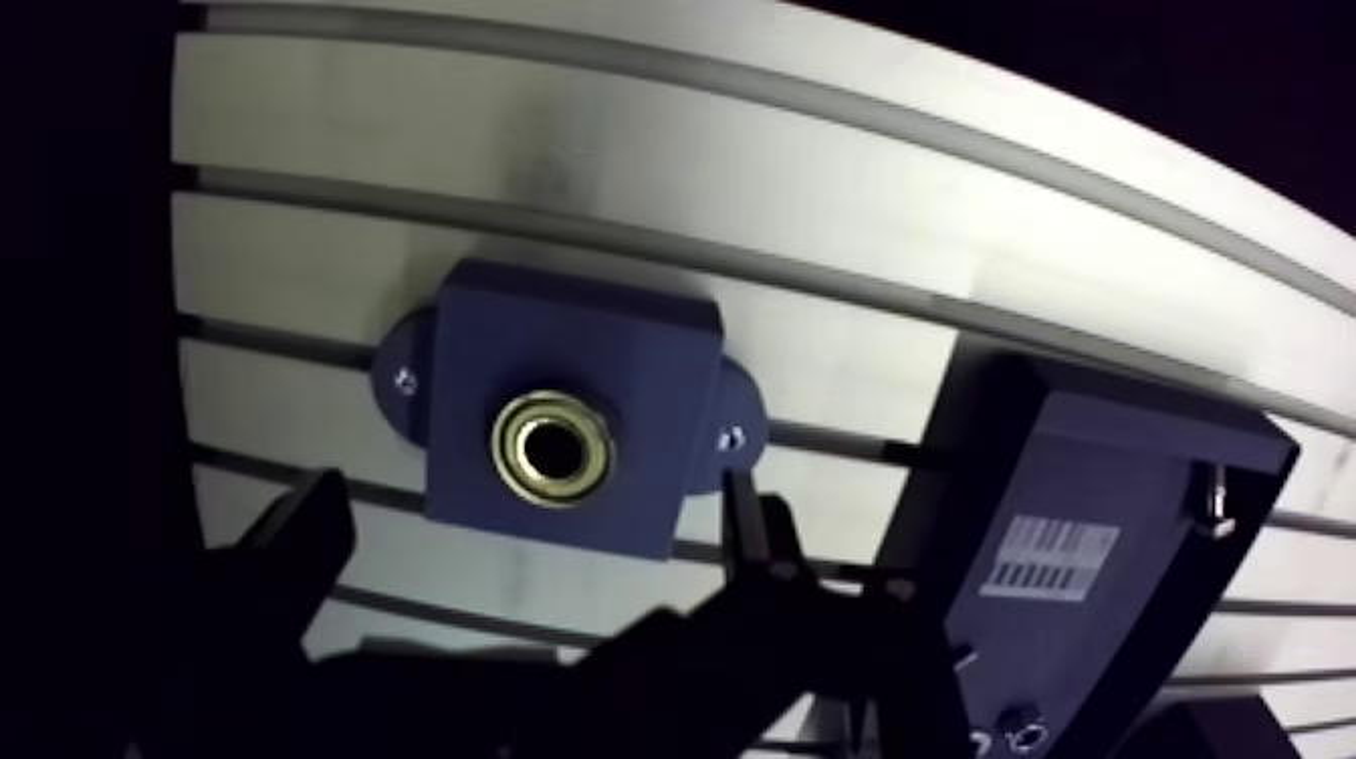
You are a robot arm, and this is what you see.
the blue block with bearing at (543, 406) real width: 7.6 centimetres
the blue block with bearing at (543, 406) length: 11.8 centimetres
